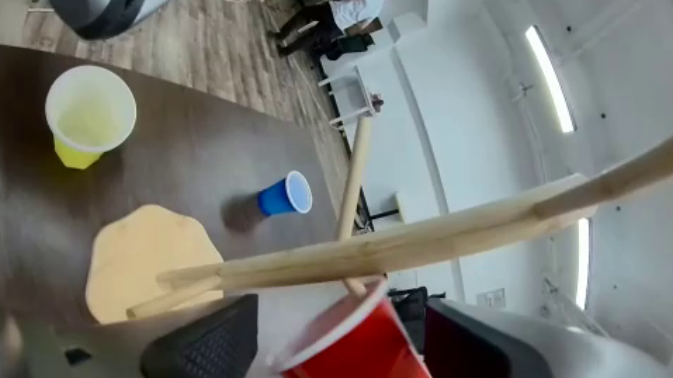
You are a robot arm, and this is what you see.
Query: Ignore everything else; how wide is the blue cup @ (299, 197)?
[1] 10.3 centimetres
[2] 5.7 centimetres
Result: 2
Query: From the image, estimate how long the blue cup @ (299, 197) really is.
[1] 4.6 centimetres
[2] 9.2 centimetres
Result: 2
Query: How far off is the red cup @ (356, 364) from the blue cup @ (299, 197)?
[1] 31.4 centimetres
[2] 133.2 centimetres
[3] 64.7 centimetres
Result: 1
